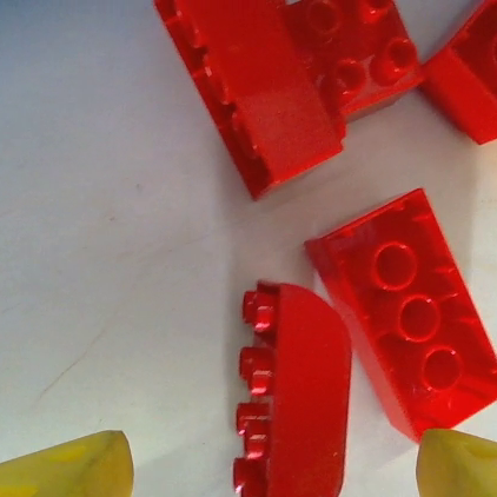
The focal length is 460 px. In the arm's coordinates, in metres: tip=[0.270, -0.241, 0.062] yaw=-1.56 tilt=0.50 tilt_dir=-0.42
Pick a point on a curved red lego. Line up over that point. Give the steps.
Curved red lego: pixel (296, 412)
Going straight down, the gripper lands at: (257, 427)
Gap right in the image ≈ 0.008 m
Gap up in the image ≈ 0.004 m
Image right, in the arm's axes = (cos(yaw), sin(yaw)) = (cos(-1.56), sin(-1.56)) = (0.011, -1.000)
Image up, in the arm's axes = (-sin(yaw), cos(yaw)) = (1.000, 0.011)
Move = gap right * image right + gap up * image up = 0.008 * (0.011, -1.000) + 0.004 * (1.000, 0.011) = (0.004, -0.008) m
New position = tip + move = (0.270, -0.241) + (0.004, -0.008) = (0.274, -0.249) m
Length of the move = sqrt(0.004^2 + (-0.008)^2) = 0.009 m
Lined up before the move (within 0.02 m)? 0.009 < 0.02, so yes
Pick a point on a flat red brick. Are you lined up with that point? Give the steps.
Flat red brick: pixel (408, 312)
Going straight down, the gripper lands at: (257, 427)
Gap right in the image ≈ 0.043 m
Gap up in the image ≈ 0.026 m
Image right, in the arm's axes = (cos(yaw), sin(yaw)) = (cos(-1.56), sin(-1.56)) = (0.011, -1.000)
Image up, in the arm's axes = (-sin(yaw), cos(yaw)) = (1.000, 0.011)
Move = gap right * image right + gap up * image up = 0.043 * (0.011, -1.000) + 0.026 * (1.000, 0.011) = (0.026, -0.043) m
New position = tip + move = (0.270, -0.241) + (0.026, -0.043) = (0.296, -0.284) m
Length of the move = sqrt(0.026^2 + (-0.043)^2) = 0.050 m
Lined up (within 0.02 m)? 0.050 >= 0.02, so no
